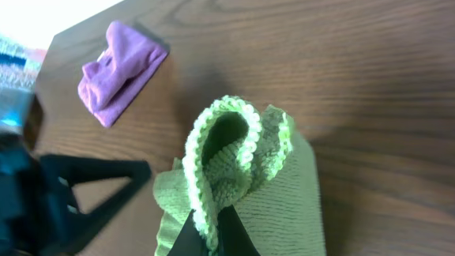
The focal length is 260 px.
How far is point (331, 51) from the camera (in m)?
0.235
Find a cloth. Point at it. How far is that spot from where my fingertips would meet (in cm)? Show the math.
Where the fingertips would meet: pixel (208, 221), depth ≈ 9.5 cm
Cloth: pixel (118, 74), depth ≈ 35.3 cm
Forward = object depth − fingertip depth = 35.3 − 9.5 = 25.8 cm
Right of the fingertips ≈ -12.6 cm
Down from the fingertips ≈ -10.8 cm
Total distance = √(forward² + right² + down²) = √(25.8² + (-12.6)² + (-10.8)²) = 30.7 cm
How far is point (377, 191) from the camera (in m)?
0.182
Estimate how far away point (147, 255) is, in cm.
28.4
